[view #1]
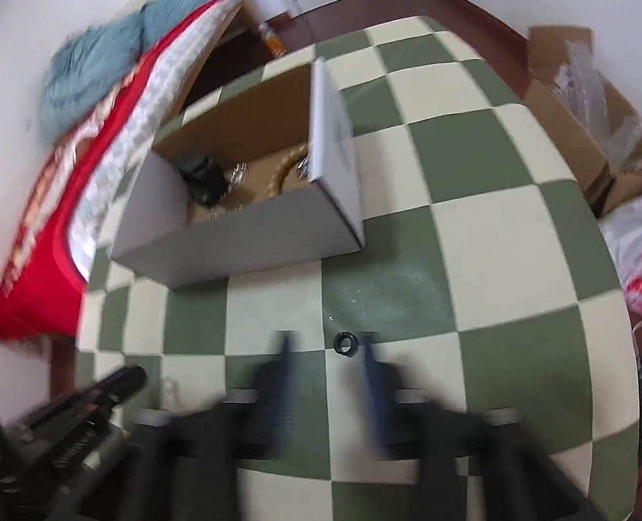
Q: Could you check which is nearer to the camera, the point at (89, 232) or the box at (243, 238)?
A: the box at (243, 238)
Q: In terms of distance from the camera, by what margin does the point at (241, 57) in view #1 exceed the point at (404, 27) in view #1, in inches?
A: 50.0 in
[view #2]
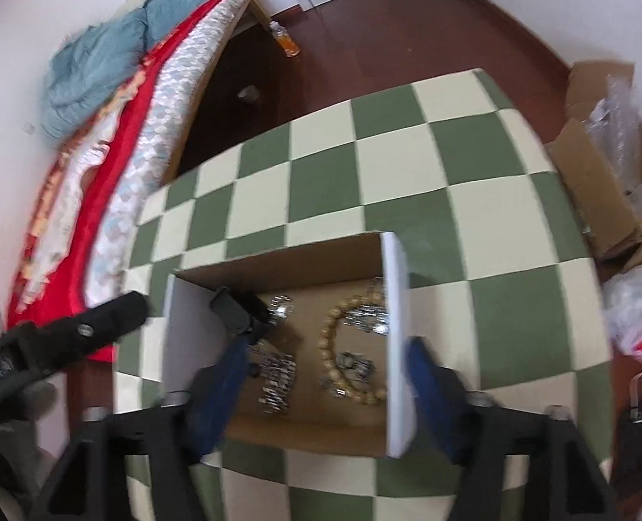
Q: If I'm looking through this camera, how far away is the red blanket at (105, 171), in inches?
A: 20.7 in
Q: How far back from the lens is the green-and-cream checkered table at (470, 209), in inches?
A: 8.2 in
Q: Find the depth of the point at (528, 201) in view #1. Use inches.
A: 5.8 in
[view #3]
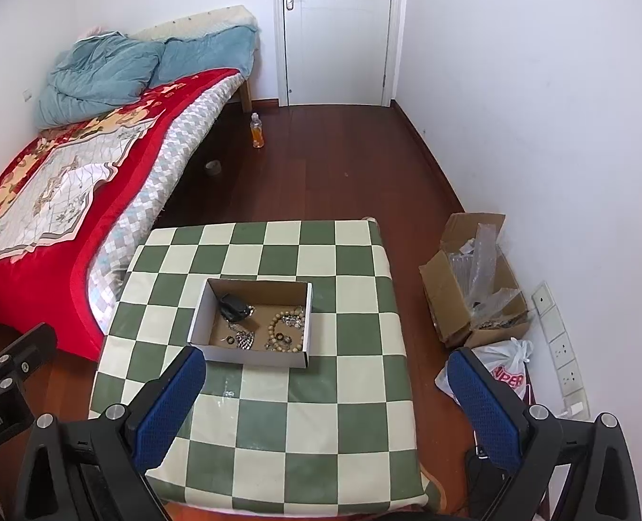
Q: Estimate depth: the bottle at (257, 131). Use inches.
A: 65.4 in
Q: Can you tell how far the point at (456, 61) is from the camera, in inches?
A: 42.0 in
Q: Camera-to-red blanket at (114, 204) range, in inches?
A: 25.8 in
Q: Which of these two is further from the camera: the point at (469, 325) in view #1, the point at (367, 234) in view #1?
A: the point at (367, 234) in view #1
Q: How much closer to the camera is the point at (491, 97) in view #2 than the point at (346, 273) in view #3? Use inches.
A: 13.1 in
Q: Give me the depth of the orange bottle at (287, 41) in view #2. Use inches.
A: 46.0 in
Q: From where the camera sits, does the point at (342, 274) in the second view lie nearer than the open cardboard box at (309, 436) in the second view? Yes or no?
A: no
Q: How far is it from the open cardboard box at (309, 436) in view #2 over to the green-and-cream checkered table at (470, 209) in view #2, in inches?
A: 8.0 in
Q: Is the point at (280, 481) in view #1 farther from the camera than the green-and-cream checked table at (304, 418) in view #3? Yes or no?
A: no
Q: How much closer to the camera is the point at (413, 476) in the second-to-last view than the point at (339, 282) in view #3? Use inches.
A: 15.4 in
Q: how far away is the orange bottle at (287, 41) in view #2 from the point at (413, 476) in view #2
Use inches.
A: 64.5 in
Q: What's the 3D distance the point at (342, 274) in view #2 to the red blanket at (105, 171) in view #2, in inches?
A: 25.4 in
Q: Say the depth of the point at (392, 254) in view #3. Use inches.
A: 46.4 in
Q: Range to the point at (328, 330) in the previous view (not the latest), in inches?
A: 8.7 in
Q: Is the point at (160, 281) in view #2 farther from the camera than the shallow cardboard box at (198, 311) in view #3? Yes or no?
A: no
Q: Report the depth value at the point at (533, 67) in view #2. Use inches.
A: 26.7 in
